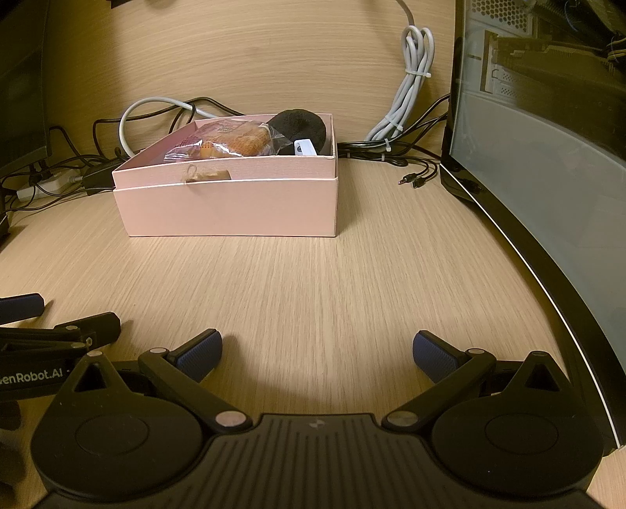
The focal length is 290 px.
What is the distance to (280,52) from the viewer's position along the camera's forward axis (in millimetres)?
308

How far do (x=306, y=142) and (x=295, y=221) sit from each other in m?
0.091

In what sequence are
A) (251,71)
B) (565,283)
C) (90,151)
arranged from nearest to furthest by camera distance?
(565,283) → (251,71) → (90,151)

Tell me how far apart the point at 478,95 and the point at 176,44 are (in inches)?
15.55

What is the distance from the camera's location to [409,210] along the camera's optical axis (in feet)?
0.891

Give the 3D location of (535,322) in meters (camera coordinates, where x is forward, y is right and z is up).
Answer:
(0.158, 0.152, -0.040)

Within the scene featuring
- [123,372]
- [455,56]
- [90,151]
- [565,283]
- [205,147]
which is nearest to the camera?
[123,372]

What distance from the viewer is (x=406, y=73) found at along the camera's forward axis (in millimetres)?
294

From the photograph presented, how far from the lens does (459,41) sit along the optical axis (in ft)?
0.724

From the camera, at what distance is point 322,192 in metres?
0.205

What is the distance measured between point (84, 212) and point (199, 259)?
0.234 metres

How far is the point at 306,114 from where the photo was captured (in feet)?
0.875

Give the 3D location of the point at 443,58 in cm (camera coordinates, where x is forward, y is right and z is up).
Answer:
(29.8, 17.4, 28.3)

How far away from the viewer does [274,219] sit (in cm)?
22.1

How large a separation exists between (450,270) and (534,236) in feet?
0.234

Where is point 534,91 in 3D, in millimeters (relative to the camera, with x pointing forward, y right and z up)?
(178, 205, 163)

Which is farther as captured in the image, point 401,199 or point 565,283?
point 401,199

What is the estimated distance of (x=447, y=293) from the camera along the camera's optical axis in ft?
0.599

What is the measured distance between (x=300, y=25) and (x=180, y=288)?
35.0 centimetres

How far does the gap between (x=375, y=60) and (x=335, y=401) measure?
15.34 inches

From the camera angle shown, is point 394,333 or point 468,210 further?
point 468,210

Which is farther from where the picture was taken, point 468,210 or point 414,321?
point 468,210

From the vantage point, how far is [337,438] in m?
0.051
